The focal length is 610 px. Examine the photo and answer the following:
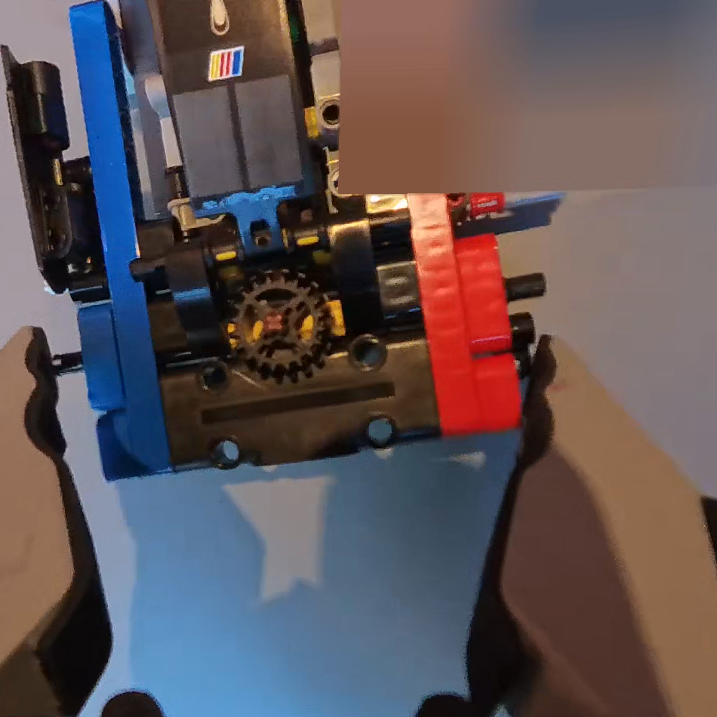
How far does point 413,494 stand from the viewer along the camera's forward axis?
0.558 ft

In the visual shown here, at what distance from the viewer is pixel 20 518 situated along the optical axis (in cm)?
7.5

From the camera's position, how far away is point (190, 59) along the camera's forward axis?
0.112 m

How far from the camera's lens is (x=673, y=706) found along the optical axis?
63 mm

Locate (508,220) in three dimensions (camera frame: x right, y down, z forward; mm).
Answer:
(38, -37, 171)

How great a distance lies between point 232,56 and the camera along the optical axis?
0.368ft

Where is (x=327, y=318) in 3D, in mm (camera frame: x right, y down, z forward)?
(-8, -8, 126)

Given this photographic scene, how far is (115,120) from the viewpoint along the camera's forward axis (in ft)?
0.424

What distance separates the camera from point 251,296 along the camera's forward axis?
0.404 feet

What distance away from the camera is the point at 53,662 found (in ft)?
0.204

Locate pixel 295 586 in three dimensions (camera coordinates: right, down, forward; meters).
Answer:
(-0.020, 0.066, 0.170)

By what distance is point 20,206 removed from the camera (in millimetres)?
174
